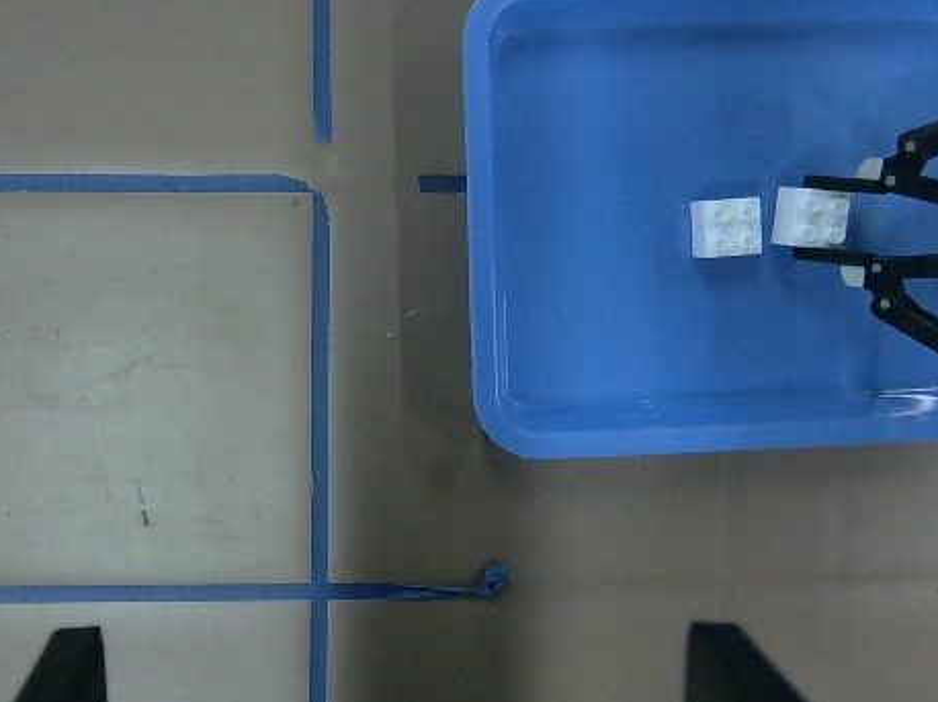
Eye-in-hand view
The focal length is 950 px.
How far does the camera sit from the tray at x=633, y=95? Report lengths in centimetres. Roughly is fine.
approximately 54 cm
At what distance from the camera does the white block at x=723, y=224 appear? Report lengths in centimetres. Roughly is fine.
approximately 53 cm
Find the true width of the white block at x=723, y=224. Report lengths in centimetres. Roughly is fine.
approximately 4 cm
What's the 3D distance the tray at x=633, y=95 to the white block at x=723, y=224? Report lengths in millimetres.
approximately 89 mm
